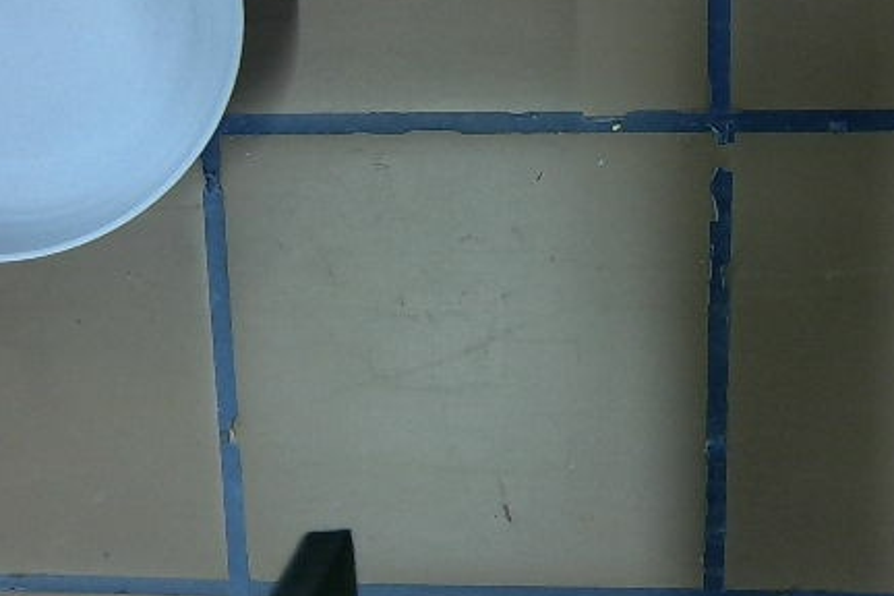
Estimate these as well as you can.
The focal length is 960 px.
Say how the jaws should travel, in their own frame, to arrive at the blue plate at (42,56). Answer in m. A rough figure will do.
Left by 0.25 meters, up by 0.09 meters, forward by 0.28 meters.
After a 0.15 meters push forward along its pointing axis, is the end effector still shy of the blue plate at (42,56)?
Yes.
